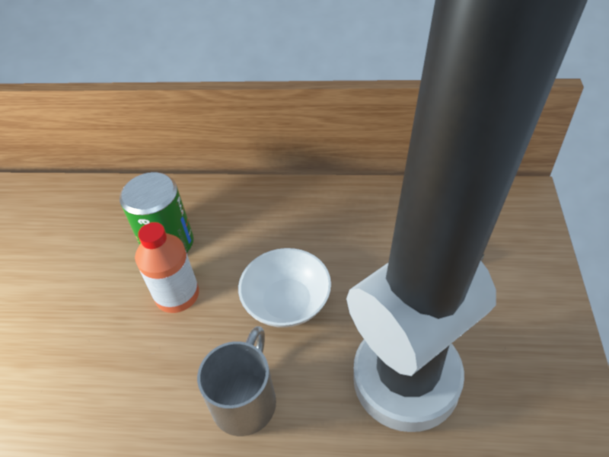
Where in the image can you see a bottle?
(166, 269)

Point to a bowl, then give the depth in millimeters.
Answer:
(285, 287), 736 millimeters

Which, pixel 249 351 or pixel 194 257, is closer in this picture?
pixel 249 351

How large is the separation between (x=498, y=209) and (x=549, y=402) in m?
0.350

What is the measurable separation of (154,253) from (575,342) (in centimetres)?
50.6

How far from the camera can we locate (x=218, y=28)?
2640 mm

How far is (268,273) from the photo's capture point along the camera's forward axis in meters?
0.742

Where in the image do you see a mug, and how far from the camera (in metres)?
[237,384], 0.653 metres

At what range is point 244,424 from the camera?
593 millimetres

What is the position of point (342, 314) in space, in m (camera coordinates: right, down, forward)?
(0.048, 0.109, 0.709)

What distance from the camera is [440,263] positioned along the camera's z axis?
407mm

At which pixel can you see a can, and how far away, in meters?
(156, 206), 0.699 meters

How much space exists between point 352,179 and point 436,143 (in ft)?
1.765

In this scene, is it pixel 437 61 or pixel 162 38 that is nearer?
pixel 437 61

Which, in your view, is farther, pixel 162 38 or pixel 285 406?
pixel 162 38

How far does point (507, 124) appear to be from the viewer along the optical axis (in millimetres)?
299

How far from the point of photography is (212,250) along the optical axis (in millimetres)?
789

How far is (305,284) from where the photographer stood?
0.736m

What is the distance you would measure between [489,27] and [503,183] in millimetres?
115

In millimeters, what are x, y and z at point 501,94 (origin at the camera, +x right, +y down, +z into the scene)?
(99, -68, 283)

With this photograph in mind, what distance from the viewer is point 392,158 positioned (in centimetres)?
87.7
